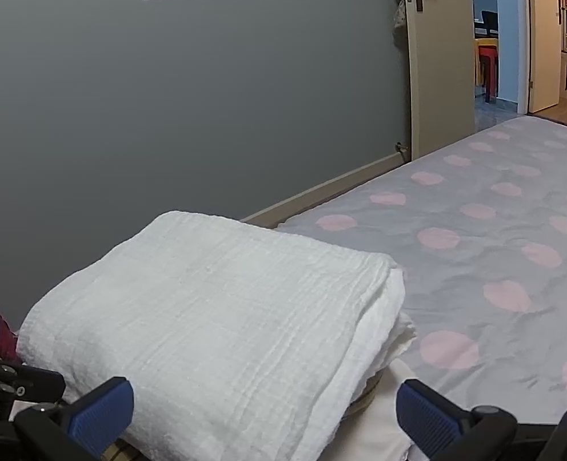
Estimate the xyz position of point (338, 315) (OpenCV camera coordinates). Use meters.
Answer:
(0.030, 0.046, 0.229)

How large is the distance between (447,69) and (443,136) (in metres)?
0.395

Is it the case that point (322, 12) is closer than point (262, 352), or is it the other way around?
point (262, 352)

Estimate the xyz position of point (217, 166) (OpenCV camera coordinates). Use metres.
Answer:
(-0.249, -0.248, 1.597)

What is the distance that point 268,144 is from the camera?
1708mm

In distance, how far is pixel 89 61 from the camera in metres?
1.175

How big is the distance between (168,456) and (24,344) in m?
0.167

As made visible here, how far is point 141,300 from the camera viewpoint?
284 mm

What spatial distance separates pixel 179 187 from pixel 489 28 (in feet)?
11.563

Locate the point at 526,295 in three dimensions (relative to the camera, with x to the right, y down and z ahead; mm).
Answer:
(349, 84, 532)

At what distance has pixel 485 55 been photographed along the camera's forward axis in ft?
11.015

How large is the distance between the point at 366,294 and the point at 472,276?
0.413 metres

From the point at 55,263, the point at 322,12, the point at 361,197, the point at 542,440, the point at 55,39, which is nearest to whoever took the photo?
the point at 542,440

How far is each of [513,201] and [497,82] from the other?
3.357 m

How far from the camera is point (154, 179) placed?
1455 mm

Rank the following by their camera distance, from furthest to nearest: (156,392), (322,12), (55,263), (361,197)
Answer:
(322,12) → (55,263) → (361,197) → (156,392)

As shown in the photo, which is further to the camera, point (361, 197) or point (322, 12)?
point (322, 12)

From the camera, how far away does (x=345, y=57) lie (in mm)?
1801

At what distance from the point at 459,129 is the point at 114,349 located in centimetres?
259.1

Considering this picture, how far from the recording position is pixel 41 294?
130.5 cm

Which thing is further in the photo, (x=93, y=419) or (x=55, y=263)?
(x=55, y=263)

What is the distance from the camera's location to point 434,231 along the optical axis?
0.710 metres

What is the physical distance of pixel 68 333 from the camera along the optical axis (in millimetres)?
263
